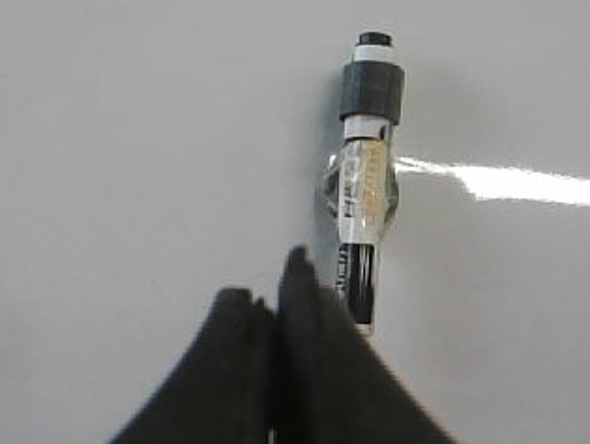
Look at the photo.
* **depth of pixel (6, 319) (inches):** 14
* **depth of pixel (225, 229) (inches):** 14
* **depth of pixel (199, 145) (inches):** 14
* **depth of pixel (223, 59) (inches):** 14
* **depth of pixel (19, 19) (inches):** 14
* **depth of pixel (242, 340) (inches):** 4
